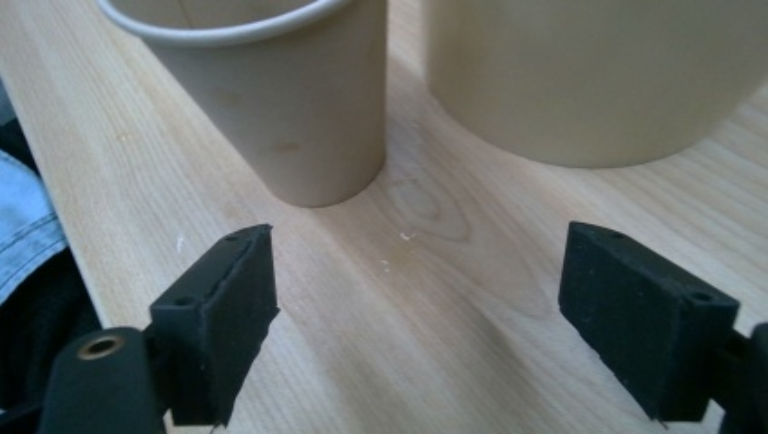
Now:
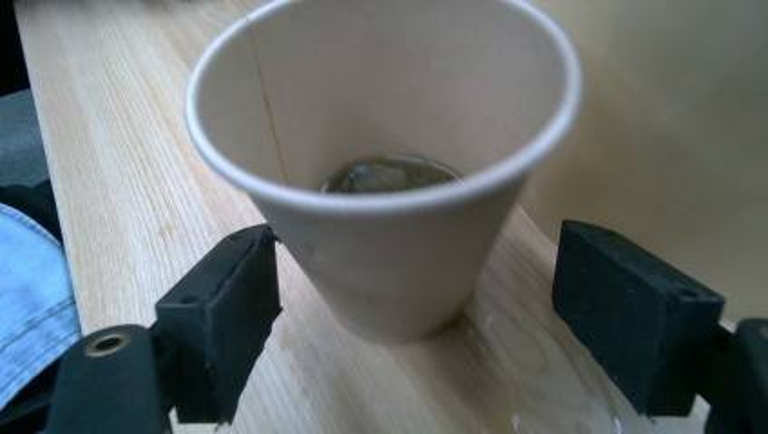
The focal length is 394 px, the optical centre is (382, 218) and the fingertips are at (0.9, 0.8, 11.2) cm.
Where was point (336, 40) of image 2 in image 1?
out of view
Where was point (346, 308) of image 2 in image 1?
[263, 166]
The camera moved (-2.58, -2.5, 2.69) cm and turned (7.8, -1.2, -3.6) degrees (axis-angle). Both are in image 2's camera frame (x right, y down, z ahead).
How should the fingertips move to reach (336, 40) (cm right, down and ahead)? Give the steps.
Match in image 1: out of view, so can't triangulate
Depth: about 10.5 cm
Right of the camera = (x - centre x) * depth / focal length = (336 - 382) * 10.5 / 394 = -1.2 cm
Down from the camera = (y - centre y) * depth / focal length = (40 - 218) * 10.5 / 394 = -4.7 cm
Offset = (right, down, depth) - fingertips = (-1.2, -4.7, 10.5) - (0.9, 0.8, 11.2) = (-2.1, -5.5, -0.7) cm
Would closing now pinch that exact spot? no
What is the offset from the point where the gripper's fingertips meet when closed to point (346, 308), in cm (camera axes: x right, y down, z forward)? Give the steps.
Match in image 1: (263, 166)
Lens distortion: small
With the camera's turn undone = (263, 166) rotated by (-7.8, 1.2, 3.6) degrees = (275, 213)
Parallax in y = 213 - 308 = -95 px
Pixels from centre = 213 - 218 = -5 px
Depth = (focal length * move down - pixels from centre * move ahead) / parallax = (394 * (-2.5) - (-5) * 2.69) / (-95) = (-985 - (-13.45)) / (-95) = -971.55 / (-95) = 10.2 cm
Right of the camera = (x - centre x) * depth / focal length = (346 - 382) * 10.2 / 394 = -0.9 cm
Down from the camera = (y - centre y) * depth / focal length = (308 - 218) * 10.2 / 394 = 2.3 cm
Offset = (right, down, depth) - fingertips = (-0.9, 2.3, 10.2) - (0.9, 0.8, 11.2) = (-1.8, 1.5, -1.0) cm
Would closing now pinch that exact spot? maybe
